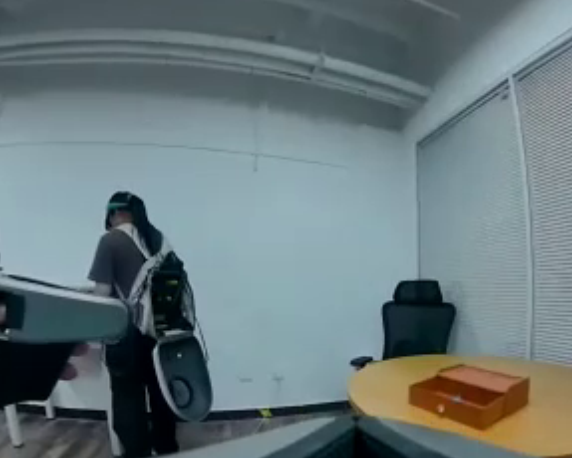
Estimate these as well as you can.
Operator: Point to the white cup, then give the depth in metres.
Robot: not in this picture
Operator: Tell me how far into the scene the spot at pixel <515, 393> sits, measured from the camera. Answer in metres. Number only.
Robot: 0.55
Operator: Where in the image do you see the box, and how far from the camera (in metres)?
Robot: <471, 393>, 0.63m
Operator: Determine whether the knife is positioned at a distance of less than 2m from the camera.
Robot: knife not visible
